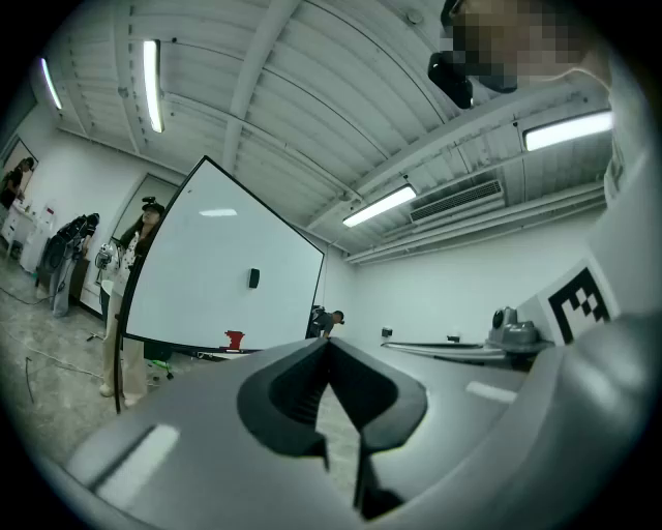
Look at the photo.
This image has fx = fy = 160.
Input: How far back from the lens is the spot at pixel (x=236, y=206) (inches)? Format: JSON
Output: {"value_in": 27.5}
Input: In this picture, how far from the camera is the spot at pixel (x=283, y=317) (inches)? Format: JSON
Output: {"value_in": 37.4}
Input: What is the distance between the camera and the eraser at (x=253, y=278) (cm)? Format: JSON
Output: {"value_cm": 78.1}
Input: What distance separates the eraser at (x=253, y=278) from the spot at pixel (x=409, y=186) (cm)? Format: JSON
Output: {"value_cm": 159.9}
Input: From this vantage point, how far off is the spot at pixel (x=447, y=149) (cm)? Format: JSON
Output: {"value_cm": 115.0}
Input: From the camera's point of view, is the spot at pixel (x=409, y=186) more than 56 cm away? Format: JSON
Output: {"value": true}
